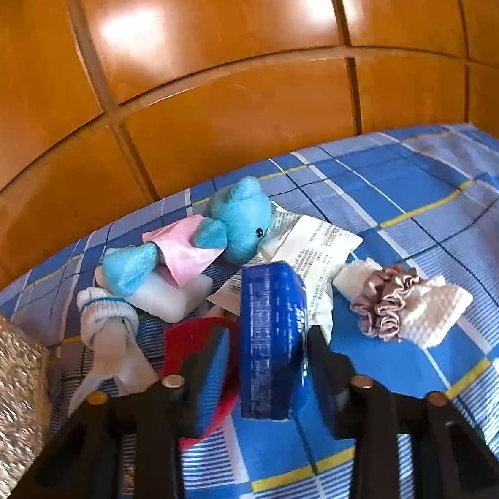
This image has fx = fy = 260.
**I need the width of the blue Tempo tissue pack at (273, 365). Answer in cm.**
2.9 cm

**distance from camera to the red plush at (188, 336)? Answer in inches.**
6.2 in

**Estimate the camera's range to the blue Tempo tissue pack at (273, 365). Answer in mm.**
109 mm

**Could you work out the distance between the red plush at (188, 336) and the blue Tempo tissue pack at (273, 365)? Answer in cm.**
7.1 cm

